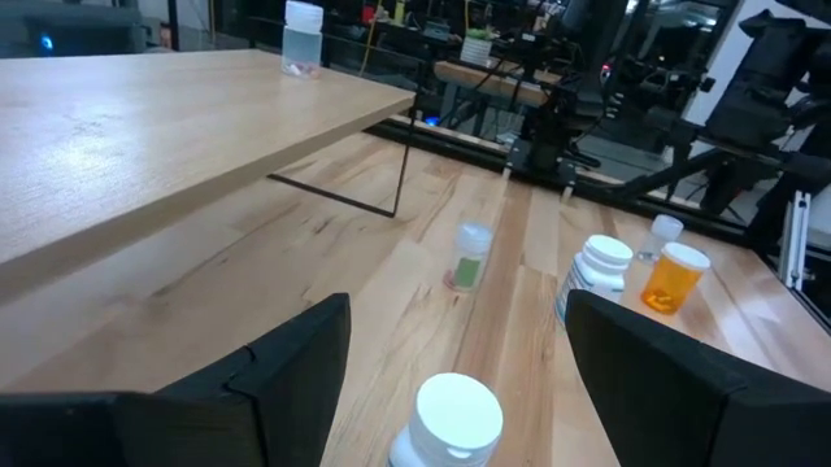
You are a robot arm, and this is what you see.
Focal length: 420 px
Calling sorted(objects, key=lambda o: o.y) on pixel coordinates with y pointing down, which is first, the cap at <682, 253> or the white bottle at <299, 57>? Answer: the white bottle
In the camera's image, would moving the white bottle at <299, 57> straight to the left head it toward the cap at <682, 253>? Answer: no
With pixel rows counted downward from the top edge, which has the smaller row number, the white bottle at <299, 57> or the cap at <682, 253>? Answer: the white bottle
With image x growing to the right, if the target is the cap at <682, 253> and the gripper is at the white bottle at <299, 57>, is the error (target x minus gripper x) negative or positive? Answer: positive
